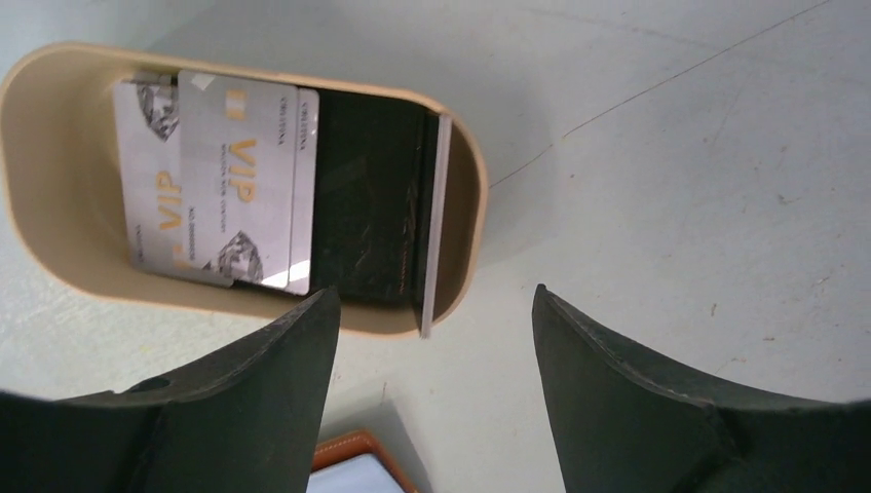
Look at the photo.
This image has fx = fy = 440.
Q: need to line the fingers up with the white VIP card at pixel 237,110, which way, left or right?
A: Left, no doubt.
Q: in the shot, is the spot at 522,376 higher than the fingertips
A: No.
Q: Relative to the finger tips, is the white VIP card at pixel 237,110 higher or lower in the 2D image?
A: In the 2D image, the white VIP card at pixel 237,110 appears higher than the finger tips.
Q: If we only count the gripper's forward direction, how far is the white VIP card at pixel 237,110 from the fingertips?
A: About 7.2cm, forward only.
